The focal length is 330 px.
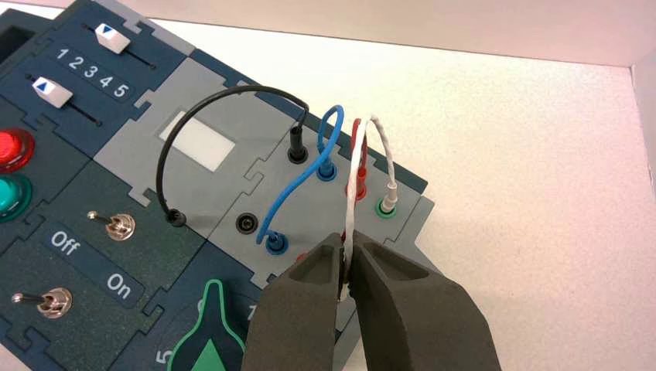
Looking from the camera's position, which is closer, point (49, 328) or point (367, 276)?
point (367, 276)

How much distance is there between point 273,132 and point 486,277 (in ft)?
0.723

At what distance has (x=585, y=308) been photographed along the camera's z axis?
0.918 feet

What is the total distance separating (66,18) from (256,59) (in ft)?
0.527

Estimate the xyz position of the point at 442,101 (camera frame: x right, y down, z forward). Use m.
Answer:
(0.121, -0.085, 0.340)

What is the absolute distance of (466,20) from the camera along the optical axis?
323 mm

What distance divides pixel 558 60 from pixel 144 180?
0.425 m

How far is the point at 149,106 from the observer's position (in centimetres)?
23.3

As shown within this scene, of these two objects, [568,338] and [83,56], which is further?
[568,338]

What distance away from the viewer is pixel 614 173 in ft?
1.046

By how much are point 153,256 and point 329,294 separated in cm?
16.3

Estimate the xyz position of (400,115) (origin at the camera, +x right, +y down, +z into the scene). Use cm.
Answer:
(7.5, -6.9, 33.4)

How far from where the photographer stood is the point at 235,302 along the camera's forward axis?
0.637 feet

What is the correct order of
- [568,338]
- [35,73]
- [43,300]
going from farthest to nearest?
[568,338] > [35,73] > [43,300]

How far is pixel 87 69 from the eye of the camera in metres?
0.242

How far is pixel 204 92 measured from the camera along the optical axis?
9.37 inches

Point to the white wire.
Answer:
(353, 171)

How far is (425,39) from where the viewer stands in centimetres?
34.8
